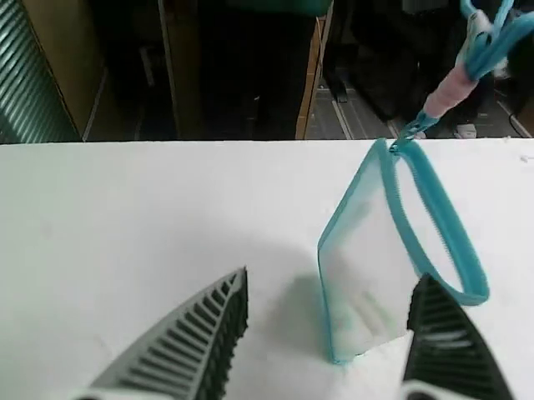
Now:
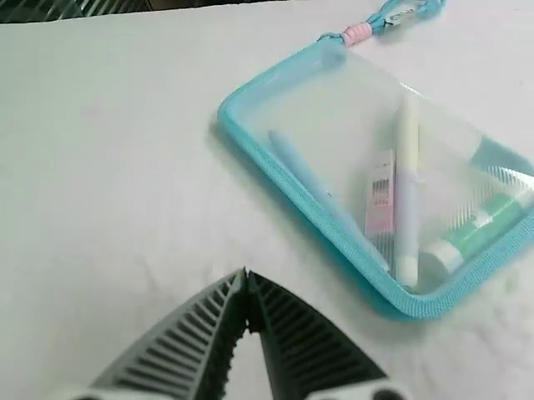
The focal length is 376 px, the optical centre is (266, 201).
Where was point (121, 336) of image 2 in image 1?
[85, 386]
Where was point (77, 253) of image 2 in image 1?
[45, 335]
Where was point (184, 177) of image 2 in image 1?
[118, 276]
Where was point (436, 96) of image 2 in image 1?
[276, 217]
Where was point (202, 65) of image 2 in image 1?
[125, 190]
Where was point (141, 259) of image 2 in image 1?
[93, 336]
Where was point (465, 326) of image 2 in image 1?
[283, 354]
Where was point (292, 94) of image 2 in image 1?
[190, 214]
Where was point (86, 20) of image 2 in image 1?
[25, 145]
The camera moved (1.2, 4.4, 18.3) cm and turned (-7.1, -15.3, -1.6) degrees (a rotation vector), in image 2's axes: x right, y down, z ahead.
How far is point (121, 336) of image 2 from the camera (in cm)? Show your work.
Same point in image 1: (85, 386)
Lens distortion: small
Without the rotation = (85, 386) rotated by (7.1, 15.3, 1.6) degrees = (199, 315)
Disparity in x = 199 - 121 = 78 px
Pixels from centre = 199 - 266 = -67 px
Depth = (focal length · move right - pixels from centre · move ahead) / disparity = (376 · 1.2 - (-67) · 18.3) / 78 = (451.2 - (-1226.1)) / 78 = 1677.3 / 78 = 21.5 cm
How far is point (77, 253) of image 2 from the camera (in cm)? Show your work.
Same point in image 1: (45, 335)
Lens distortion: small
Without the rotation = (45, 335) rotated by (7.1, 15.3, 1.6) degrees = (166, 269)
Disparity in x = 166 - 77 = 89 px
Pixels from centre = 166 - 266 = -100 px
Depth = (focal length · move right - pixels from centre · move ahead) / disparity = (376 · 1.2 - (-100) · 18.3) / 89 = (451.2 - (-1830)) / 89 = 2281.2 / 89 = 25.6 cm
